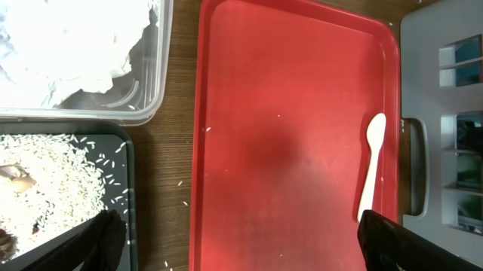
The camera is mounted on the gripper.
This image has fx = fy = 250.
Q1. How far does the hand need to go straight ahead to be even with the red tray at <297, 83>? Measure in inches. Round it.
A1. 10 inches.

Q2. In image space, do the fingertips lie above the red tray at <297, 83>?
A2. No.

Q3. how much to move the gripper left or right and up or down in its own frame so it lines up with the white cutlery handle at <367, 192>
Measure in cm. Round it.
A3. Right: 18 centimeters, down: 15 centimeters.

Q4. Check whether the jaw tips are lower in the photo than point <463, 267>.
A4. No.

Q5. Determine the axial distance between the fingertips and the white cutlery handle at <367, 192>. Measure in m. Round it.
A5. 0.20 meters.

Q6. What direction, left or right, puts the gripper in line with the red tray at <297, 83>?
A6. Right.

